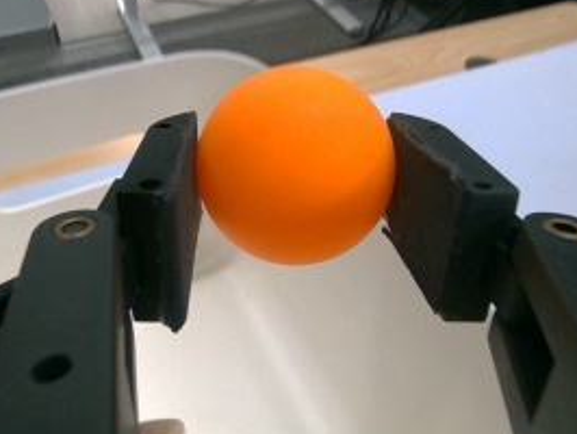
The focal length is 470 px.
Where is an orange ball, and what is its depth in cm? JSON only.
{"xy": [296, 166], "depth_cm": 9.5}
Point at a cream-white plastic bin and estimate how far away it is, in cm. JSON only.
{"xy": [315, 363], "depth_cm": 25.1}
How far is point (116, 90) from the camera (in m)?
0.206
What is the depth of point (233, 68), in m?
0.210
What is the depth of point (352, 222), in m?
0.099
